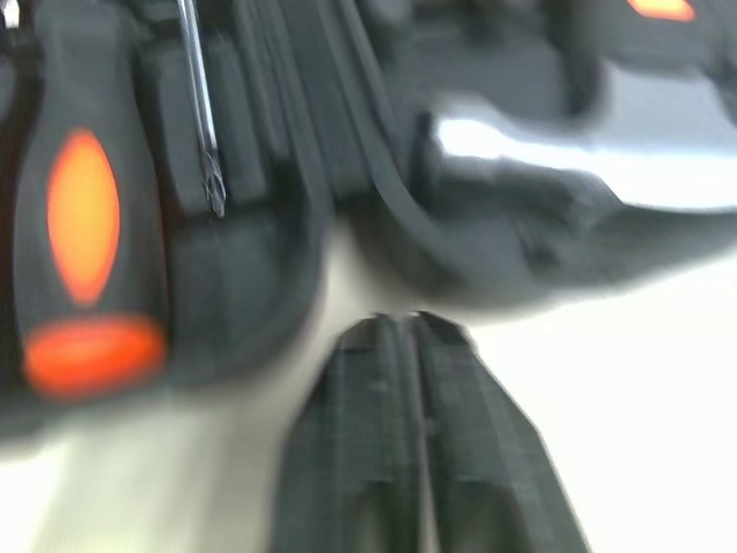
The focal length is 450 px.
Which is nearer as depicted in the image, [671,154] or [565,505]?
[565,505]

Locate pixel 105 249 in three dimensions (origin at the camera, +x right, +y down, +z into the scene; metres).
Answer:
(-0.051, -0.006, 0.085)

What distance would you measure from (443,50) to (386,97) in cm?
2.6

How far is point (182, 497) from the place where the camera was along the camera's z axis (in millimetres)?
87

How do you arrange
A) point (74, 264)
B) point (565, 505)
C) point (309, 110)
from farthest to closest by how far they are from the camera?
1. point (309, 110)
2. point (74, 264)
3. point (565, 505)

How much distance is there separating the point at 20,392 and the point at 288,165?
67mm

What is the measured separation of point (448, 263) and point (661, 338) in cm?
5.7

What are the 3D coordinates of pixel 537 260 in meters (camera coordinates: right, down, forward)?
(0.034, -0.004, 0.092)

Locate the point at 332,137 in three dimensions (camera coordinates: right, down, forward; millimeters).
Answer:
(-9, -31, 100)

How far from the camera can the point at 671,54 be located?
113 millimetres

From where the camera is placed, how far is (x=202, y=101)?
0.109 metres

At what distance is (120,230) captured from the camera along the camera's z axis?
8.9 cm

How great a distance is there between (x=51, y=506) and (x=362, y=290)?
0.243ft

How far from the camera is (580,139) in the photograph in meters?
0.097

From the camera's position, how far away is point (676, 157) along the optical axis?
98mm

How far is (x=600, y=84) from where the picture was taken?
0.108 m

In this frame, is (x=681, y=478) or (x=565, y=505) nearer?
(x=565, y=505)

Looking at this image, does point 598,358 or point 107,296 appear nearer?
point 107,296

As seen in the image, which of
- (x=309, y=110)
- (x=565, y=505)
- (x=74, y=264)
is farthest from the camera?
(x=309, y=110)

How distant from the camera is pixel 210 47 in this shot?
116mm

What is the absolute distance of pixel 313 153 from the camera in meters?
0.098

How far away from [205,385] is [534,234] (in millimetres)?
71
